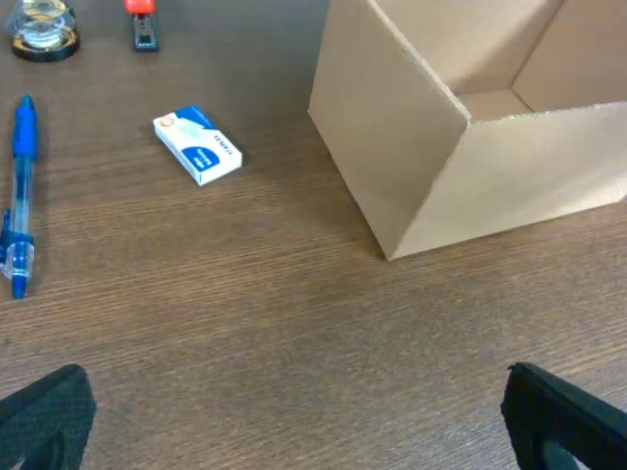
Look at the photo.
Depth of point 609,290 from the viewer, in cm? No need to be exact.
roughly 26 cm
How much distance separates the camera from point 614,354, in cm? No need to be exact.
roughly 24 cm
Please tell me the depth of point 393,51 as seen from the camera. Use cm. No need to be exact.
roughly 20 cm
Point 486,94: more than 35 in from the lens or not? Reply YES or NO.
NO
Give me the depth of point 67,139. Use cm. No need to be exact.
roughly 26 cm
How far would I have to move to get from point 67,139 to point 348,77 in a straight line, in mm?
roughly 176 mm
